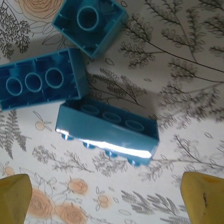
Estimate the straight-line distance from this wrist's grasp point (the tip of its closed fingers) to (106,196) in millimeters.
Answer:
83

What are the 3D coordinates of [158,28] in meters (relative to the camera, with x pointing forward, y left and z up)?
(0.116, -0.029, 0.053)

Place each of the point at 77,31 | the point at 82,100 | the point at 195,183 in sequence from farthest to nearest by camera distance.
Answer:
the point at 82,100
the point at 77,31
the point at 195,183

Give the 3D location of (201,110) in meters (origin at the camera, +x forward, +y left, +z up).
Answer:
(0.127, -0.062, 0.001)

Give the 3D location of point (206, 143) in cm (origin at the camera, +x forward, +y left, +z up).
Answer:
(13.3, -6.8, -2.2)

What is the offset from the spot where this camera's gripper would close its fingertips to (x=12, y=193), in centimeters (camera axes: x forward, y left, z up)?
(-1.8, 3.9, 0.1)

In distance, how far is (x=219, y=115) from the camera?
0.413 ft

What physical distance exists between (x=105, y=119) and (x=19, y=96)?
67 millimetres

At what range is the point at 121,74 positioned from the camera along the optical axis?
0.129 metres

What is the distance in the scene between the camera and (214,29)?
0.365 ft

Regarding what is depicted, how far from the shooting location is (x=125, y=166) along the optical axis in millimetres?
152

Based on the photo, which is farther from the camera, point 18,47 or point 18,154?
point 18,154

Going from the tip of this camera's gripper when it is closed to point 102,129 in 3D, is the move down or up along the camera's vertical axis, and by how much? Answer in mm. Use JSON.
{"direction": "up", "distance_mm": 25}

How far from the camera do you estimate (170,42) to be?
11.8cm

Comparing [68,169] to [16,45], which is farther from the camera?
[68,169]

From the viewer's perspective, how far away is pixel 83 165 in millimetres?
159

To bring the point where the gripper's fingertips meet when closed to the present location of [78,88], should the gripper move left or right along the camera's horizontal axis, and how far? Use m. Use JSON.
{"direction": "left", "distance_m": 0.018}

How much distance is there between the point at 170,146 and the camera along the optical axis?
0.457ft

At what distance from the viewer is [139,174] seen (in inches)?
5.96

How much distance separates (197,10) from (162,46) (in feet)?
0.091

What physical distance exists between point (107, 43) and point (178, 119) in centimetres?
7.2

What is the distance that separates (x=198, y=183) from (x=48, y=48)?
12.7 cm

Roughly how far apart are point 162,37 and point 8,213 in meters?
0.125

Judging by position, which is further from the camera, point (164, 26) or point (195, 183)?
point (164, 26)

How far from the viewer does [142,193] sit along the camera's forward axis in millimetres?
157

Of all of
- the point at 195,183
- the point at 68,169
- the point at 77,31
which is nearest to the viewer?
the point at 195,183

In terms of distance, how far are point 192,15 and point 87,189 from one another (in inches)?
6.23
